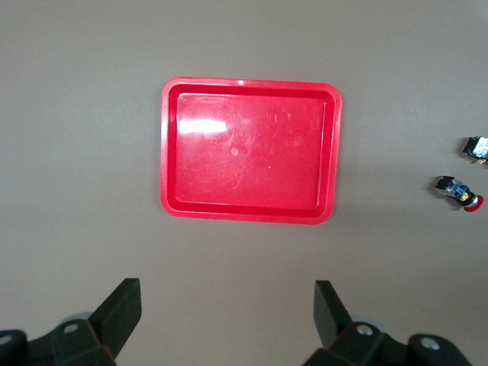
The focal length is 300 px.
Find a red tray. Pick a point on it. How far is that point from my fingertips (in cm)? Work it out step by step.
Where the fingertips would meet: pixel (227, 298), depth ≈ 16.4 cm
Red tray: pixel (249, 146), depth ≈ 58.1 cm
Ahead = object depth - fingertip depth = 58.1 - 16.4 = 41.7 cm
Right of the fingertips ≈ 1.7 cm
Down from the fingertips ≈ -14.0 cm
Straight-line distance = √(ahead² + right² + down²) = √(41.7² + 1.7² + (-14.0)²) = 44.0 cm
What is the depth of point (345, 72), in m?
0.559
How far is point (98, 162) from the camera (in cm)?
59.5
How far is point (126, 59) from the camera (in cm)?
56.5
